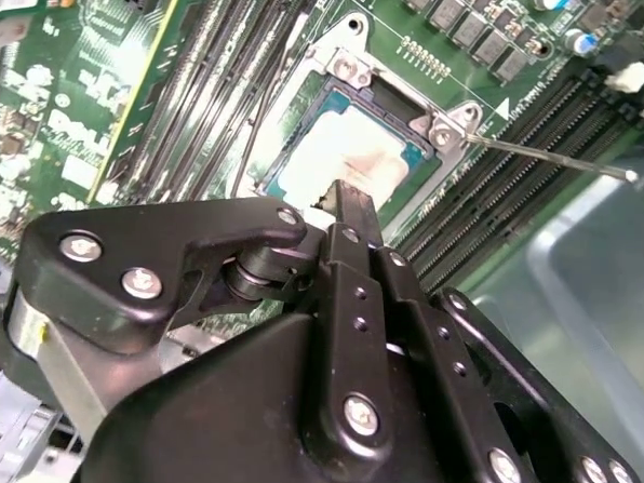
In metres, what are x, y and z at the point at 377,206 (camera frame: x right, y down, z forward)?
(0.024, -0.015, 0.184)

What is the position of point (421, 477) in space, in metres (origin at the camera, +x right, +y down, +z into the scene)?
(0.016, 0.038, 0.069)

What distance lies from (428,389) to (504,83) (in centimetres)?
12.9

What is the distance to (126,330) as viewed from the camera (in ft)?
0.22

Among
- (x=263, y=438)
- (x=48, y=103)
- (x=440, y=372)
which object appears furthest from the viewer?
(x=48, y=103)

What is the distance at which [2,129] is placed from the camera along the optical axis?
0.583 ft

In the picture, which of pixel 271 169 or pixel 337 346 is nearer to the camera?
pixel 337 346

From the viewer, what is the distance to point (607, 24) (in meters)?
0.15

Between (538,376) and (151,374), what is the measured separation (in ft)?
0.30

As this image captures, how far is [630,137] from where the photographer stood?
173 mm

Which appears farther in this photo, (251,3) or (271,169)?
(271,169)

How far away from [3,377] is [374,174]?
0.24m

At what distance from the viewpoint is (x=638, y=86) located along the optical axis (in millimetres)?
144

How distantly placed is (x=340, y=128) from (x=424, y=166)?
0.132 ft

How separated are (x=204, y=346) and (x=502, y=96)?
197 millimetres

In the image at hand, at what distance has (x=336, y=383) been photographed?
68mm

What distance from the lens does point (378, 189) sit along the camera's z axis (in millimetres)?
180

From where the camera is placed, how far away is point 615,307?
0.15 m

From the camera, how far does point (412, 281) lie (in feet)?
0.41

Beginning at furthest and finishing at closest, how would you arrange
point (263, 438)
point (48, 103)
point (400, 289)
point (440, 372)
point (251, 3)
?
point (48, 103) > point (251, 3) > point (400, 289) > point (440, 372) > point (263, 438)

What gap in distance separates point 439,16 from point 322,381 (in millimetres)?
132

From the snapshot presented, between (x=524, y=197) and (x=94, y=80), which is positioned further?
(x=524, y=197)

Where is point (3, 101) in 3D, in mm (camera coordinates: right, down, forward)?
(-131, -58, 171)
